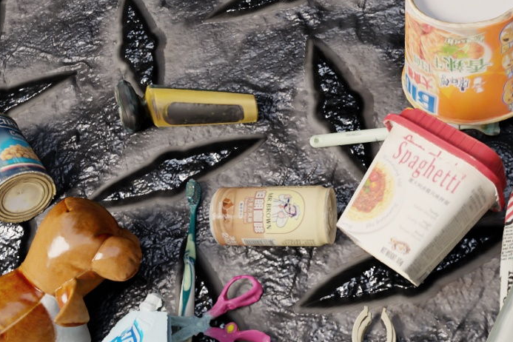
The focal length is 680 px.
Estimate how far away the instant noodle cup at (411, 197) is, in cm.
60.6
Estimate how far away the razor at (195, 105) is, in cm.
75.4
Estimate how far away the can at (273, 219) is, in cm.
66.0
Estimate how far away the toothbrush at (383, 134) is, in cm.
68.9
